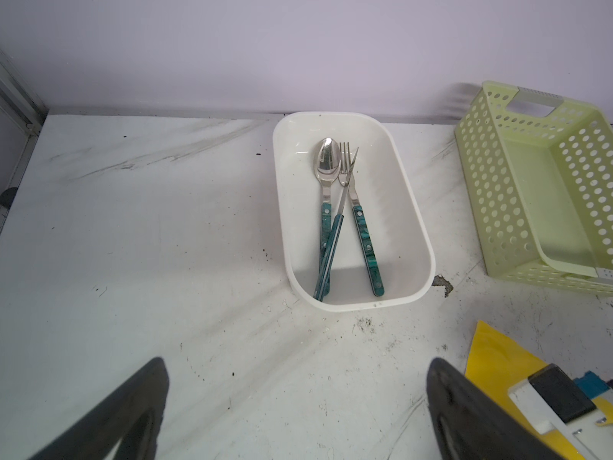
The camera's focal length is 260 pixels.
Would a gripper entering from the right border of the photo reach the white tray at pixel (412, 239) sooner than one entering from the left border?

Yes

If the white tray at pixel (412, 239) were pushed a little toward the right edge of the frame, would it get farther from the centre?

Yes

